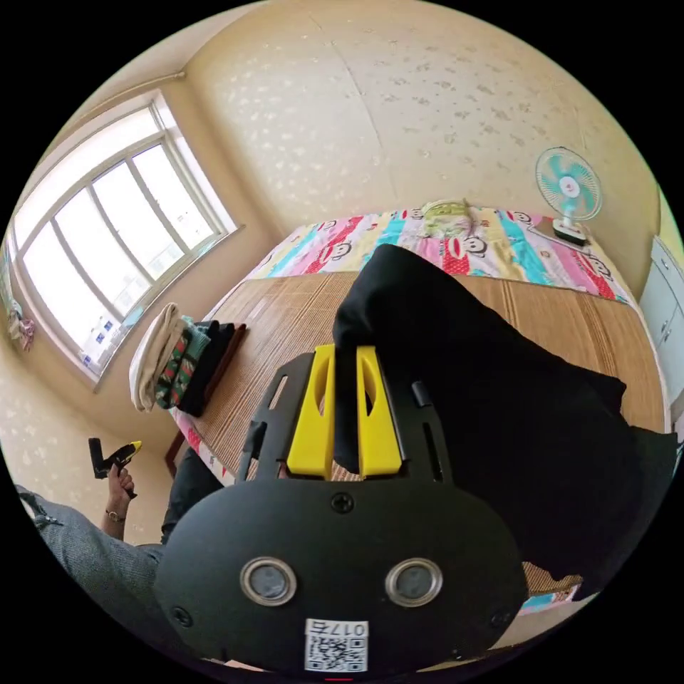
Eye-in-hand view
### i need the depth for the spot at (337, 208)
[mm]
1342 millimetres

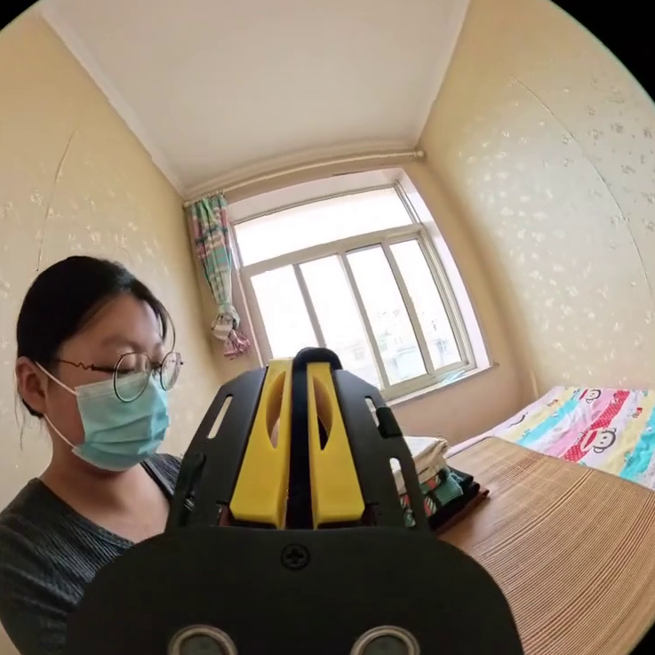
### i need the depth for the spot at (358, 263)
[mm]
2317 millimetres

